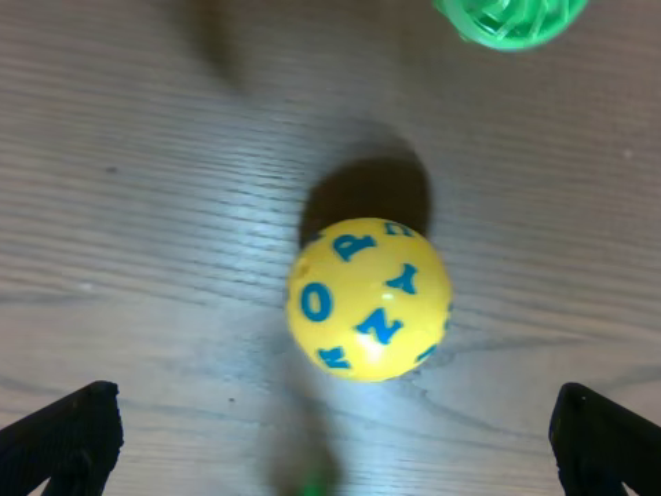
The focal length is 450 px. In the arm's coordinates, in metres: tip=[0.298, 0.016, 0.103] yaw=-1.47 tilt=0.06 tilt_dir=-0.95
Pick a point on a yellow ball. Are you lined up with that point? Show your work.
Yellow ball: at (368, 284)
Spot straight below the gripper: (317, 260)
Gap right in the image: about 0.017 m
Gap up in the image: about -0.004 m
Image right, in the arm's axes = (cos(yaw), sin(yaw)) = (cos(-1.47), sin(-1.47)) = (0.101, -0.995)
Image up, in the arm's axes = (-sin(yaw), cos(yaw)) = (0.995, 0.101)
Move = gap right * image right + gap up * image up = 0.017 * (0.101, -0.995) + (-0.004) * (0.995, 0.101) = (-0.002, -0.017) m
Goal = tip + move = (0.298, 0.016) + (-0.002, -0.017) = (0.296, -0.001) m
Length of the move = sqrt((-0.002)^2 + (-0.017)^2) = 0.017 m
Lined up (within 0.02 m)? 0.017 < 0.02, so yes
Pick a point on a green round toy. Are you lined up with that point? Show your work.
Green round toy: at (511, 25)
Spot straight below the gripper: (317, 260)
Gap right in the image: about 0.065 m
Gap up in the image: about 0.077 m
Image right, in the arm's axes = (cos(yaw), sin(yaw)) = (cos(-1.47), sin(-1.47)) = (0.101, -0.995)
Image up, in the arm's axes = (-sin(yaw), cos(yaw)) = (0.995, 0.101)
Move = gap right * image right + gap up * image up = 0.065 * (0.101, -0.995) + 0.077 * (0.995, 0.101) = (0.083, -0.057) m
Goal = tip + move = (0.298, 0.016) + (0.083, -0.057) = (0.381, -0.041) m
Length of the move = sqrt(0.083^2 + (-0.057)^2) = 0.101 m
Lined up (within 0.02 m)? 0.101 >= 0.02, so no
